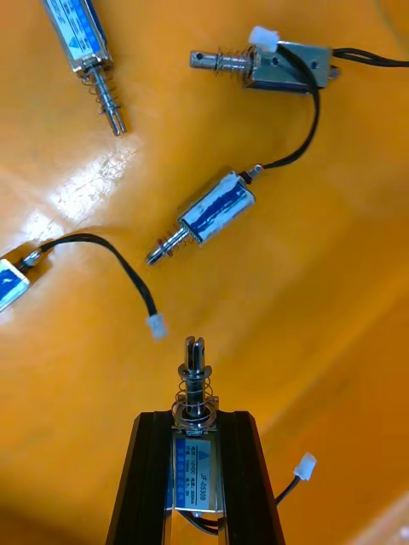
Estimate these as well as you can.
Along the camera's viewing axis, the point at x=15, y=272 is 13 cm out.
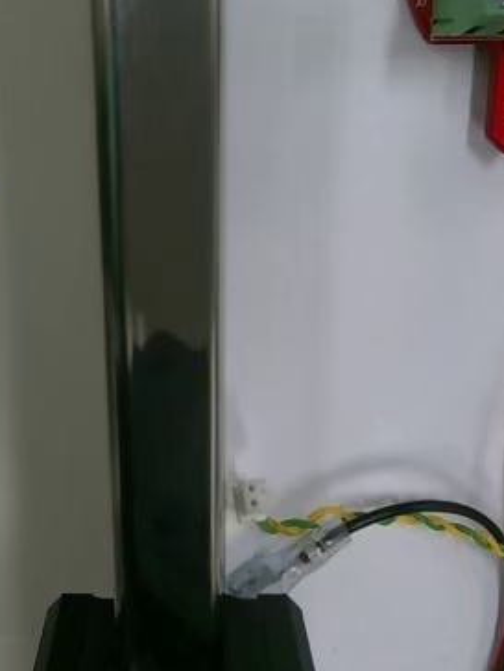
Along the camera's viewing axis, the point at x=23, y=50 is 10 cm out.
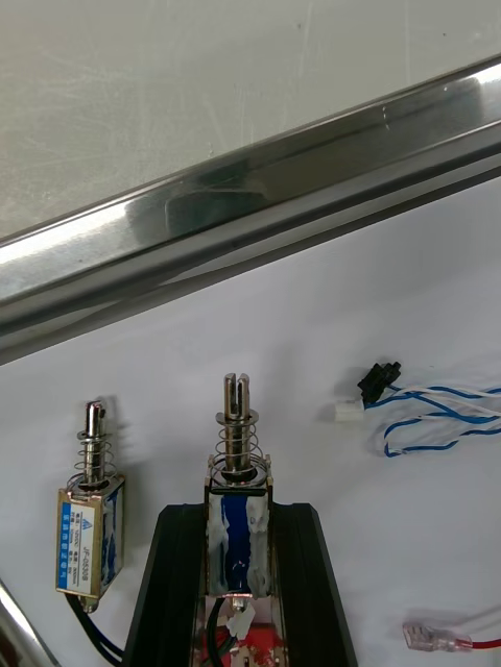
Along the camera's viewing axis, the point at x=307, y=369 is 12 cm out.
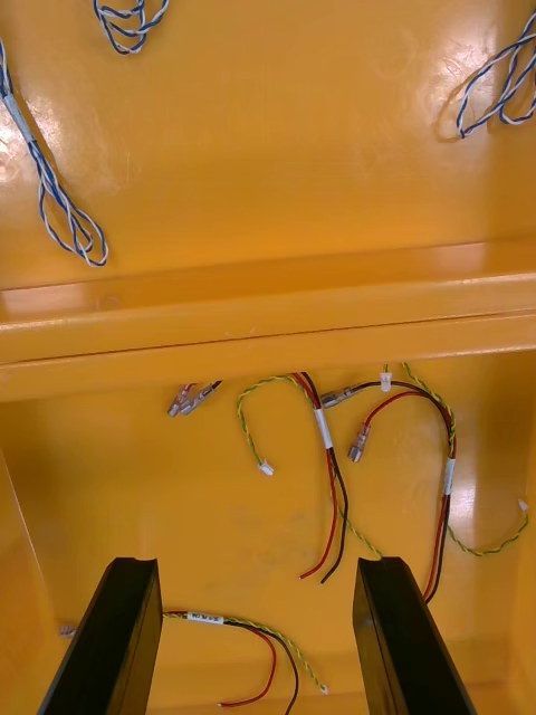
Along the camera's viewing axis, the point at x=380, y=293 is 16 cm out.
